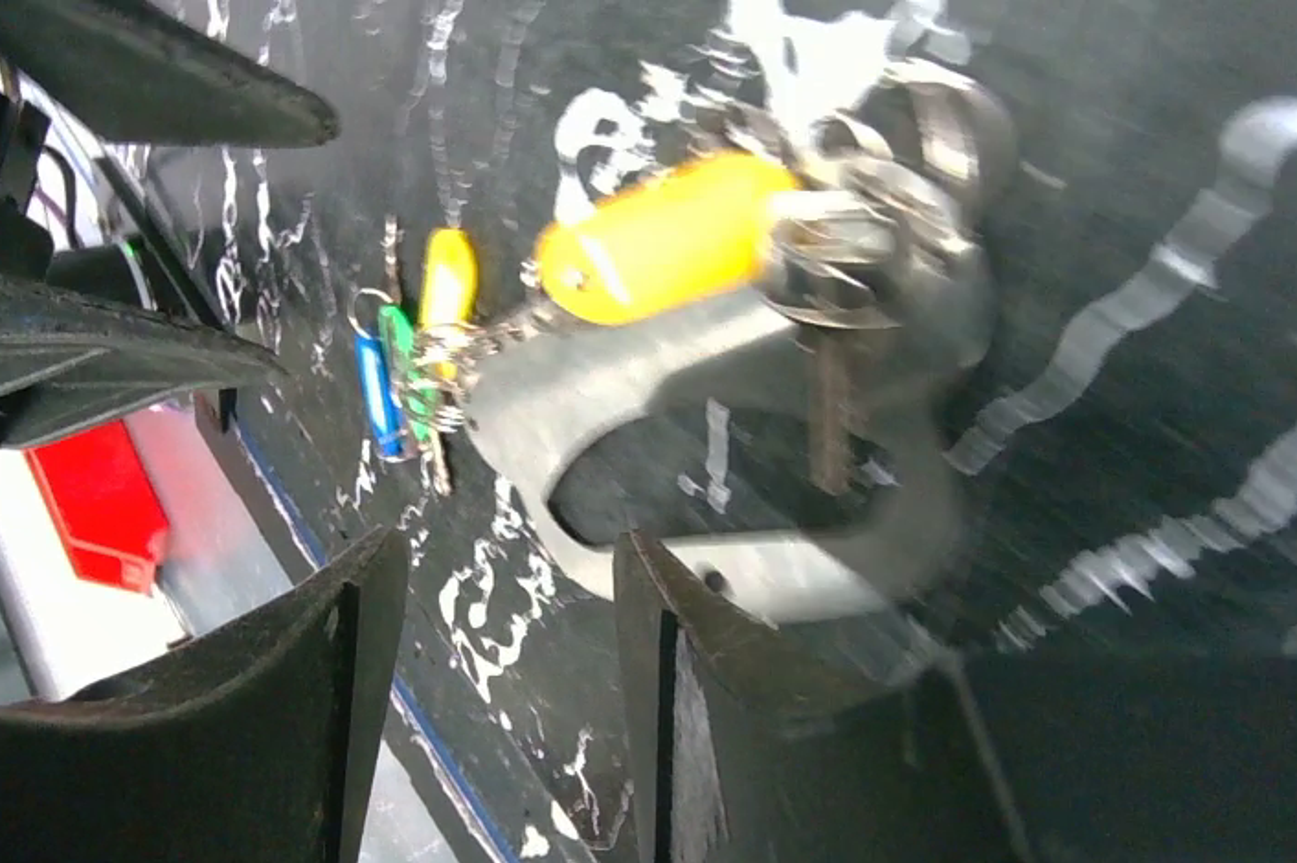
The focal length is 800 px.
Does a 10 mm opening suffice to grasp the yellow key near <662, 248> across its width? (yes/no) No
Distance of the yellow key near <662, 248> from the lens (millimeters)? 136 mm
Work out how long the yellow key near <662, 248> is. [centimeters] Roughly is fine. 4 cm
